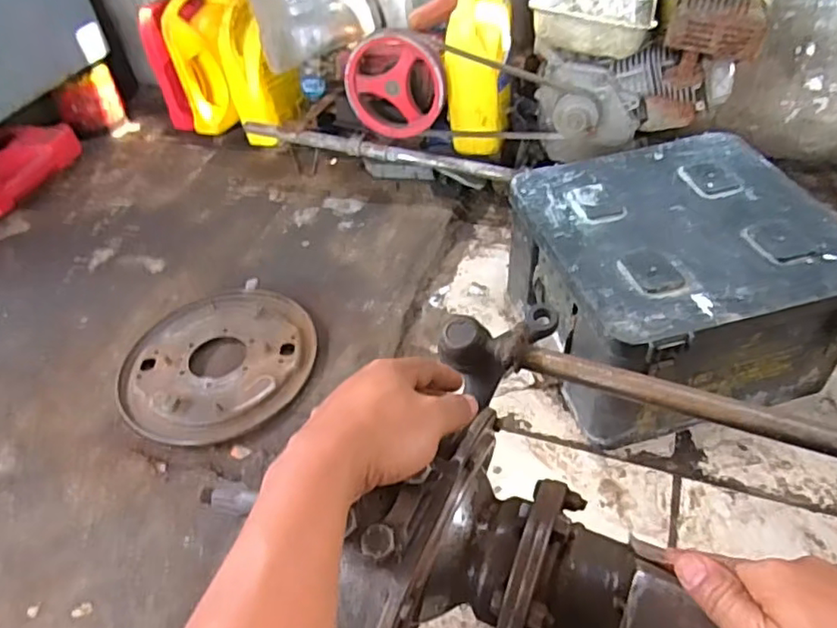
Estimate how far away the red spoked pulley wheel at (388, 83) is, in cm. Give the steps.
Endpoints: (396, 29), (396, 140)
Actual size ≈ 20.4 cm
Size in the image = 140 − 29 = 111 px
Focal length ≈ 610 px
Distance from the camera = focal length × actual size ÷ size in the image = 610 × 20.4 ÷ 111 = 112.1 cm
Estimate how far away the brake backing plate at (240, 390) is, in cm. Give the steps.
Endpoints: (122, 416), (312, 321)
Actual size ≈ 34.1 cm
Size in the image = √((312 − 122)² + (416 − 321)²) = 212 px
Distance from the camera = focal length × actual size ÷ size in the image = 610 × 34.1 ÷ 212 = 98.1 cm
